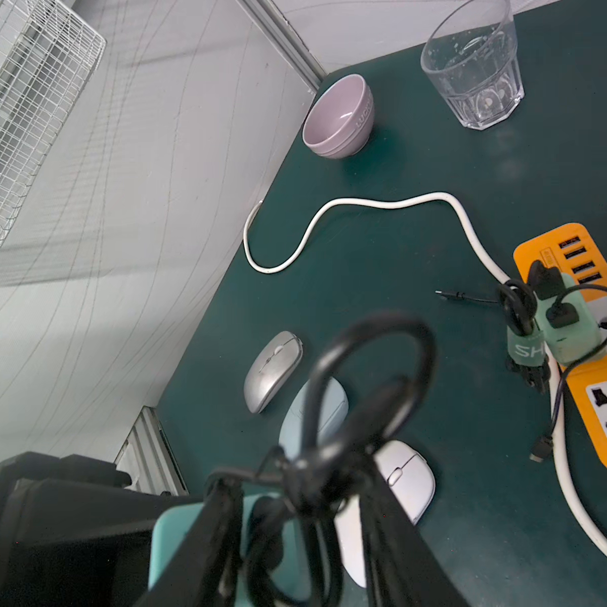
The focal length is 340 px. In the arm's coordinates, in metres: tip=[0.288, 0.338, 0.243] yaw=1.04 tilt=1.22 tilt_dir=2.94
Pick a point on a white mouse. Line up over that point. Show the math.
White mouse: at (403, 476)
Going straight down, the gripper lands at: (520, 536)
Gap right in the picture ≈ -0.070 m
Gap up in the picture ≈ 0.040 m
Picture right, in the arm's axes = (cos(yaw), sin(yaw)) = (cos(1.04), sin(1.04)) = (0.506, 0.862)
Picture up, in the arm's axes = (-sin(yaw), cos(yaw)) = (-0.862, 0.506)
Move = gap right × picture right + gap up × picture up = -0.070 × (0.506, 0.862) + 0.040 × (-0.862, 0.506) = (-0.070, -0.040) m
New position = tip + move = (0.288, 0.338) + (-0.070, -0.040) = (0.218, 0.298) m
Length of the move = √((-0.070)² + (-0.040)²) = 0.081 m
Lined up before the move (within 0.02 m)? 0.081 ≥ 0.02, so no
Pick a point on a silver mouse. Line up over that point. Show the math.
Silver mouse: at (271, 370)
Going straight down, the gripper lands at: (520, 536)
Gap right in the picture ≈ -0.224 m
Gap up in the picture ≈ 0.172 m
Picture right, in the arm's axes = (cos(yaw), sin(yaw)) = (cos(1.04), sin(1.04)) = (0.506, 0.862)
Picture up, in the arm's axes = (-sin(yaw), cos(yaw)) = (-0.862, 0.506)
Move = gap right × picture right + gap up × picture up = -0.224 × (0.506, 0.862) + 0.172 × (-0.862, 0.506) = (-0.262, -0.106) m
New position = tip + move = (0.288, 0.338) + (-0.262, -0.106) = (0.026, 0.232) m
Length of the move = √((-0.262)² + (-0.106)²) = 0.283 m
Lined up before the move (within 0.02 m)? 0.283 ≥ 0.02, so no
